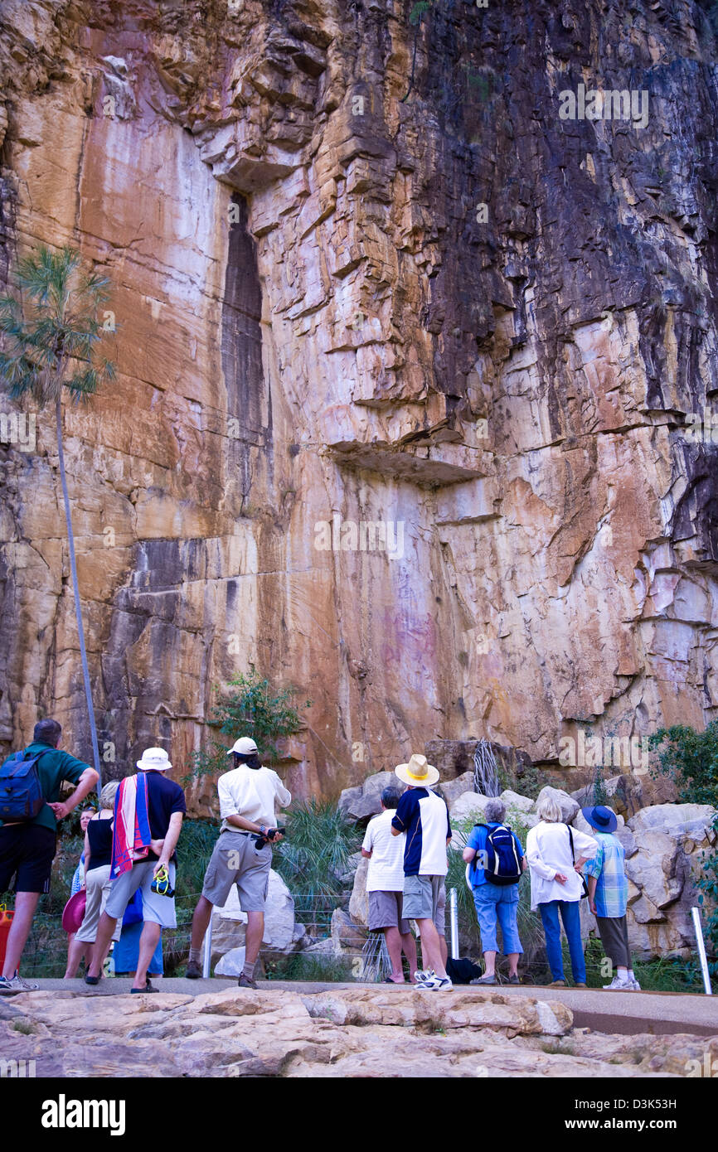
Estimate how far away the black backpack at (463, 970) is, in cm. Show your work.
Endpoints: (446, 970), (482, 970)
Actual size ≈ 29.7 cm
Size in the image = 482 - 446 = 36 px
Focal length ≈ 1010 px
Depth = focal length * actual size / size in the image = 1010 * 29.7 / 36 = 833.2 cm
